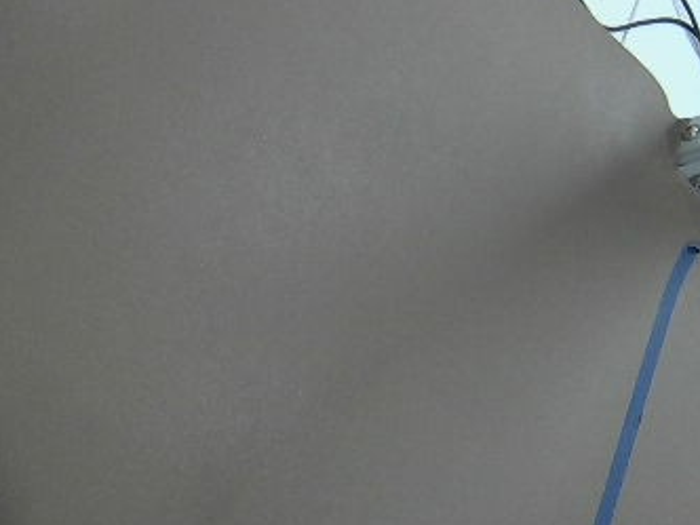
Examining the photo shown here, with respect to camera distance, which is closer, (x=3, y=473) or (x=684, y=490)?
(x=3, y=473)

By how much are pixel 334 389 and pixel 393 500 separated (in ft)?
0.156

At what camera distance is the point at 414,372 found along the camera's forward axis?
37.9 cm

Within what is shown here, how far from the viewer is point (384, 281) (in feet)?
1.240

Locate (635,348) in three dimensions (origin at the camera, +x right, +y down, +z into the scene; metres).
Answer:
(0.132, 0.041, 0.475)

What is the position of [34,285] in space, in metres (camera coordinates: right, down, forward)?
(-0.094, 0.007, 0.284)

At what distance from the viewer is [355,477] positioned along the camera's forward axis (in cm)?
35.0

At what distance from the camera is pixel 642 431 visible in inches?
18.38

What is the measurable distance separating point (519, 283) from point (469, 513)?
0.336 feet

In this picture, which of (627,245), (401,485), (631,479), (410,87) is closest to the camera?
(401,485)

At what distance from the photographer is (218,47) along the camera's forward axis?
1.139 feet

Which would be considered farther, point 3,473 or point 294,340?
point 294,340

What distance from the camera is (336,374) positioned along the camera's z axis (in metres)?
0.353

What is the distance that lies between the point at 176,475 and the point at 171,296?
0.057 meters

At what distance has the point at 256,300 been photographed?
1.104 feet

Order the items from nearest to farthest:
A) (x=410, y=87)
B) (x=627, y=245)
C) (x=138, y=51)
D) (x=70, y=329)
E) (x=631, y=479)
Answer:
(x=70, y=329) < (x=138, y=51) < (x=410, y=87) < (x=631, y=479) < (x=627, y=245)

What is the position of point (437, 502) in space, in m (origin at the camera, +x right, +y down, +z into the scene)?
(0.033, 0.091, 0.373)

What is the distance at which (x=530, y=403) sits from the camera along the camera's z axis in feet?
1.374

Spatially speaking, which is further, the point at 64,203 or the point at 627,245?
the point at 627,245

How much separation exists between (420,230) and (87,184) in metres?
0.145

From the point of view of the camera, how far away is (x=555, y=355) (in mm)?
436

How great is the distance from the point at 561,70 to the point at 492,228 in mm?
101

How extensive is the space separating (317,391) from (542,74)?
0.676ft
